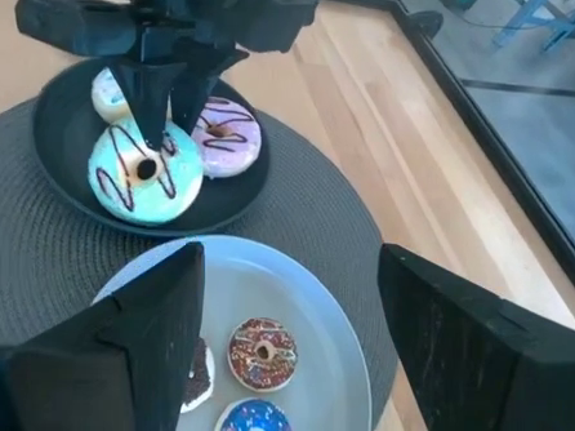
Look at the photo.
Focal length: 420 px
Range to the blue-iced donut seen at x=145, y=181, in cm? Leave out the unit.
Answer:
29.4
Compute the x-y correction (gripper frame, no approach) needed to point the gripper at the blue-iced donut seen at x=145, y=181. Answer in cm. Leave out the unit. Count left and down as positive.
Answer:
+8.9, +3.6
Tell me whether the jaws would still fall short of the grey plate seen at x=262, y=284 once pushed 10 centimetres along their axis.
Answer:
Yes.
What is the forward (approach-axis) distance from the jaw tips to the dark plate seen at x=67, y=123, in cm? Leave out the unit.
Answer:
24.3
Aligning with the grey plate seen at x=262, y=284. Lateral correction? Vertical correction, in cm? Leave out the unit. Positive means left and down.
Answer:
+0.7, +11.8
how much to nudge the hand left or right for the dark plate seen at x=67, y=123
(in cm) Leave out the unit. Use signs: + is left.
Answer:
+16.5
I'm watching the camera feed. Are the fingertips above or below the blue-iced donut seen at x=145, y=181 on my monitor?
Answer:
Below.
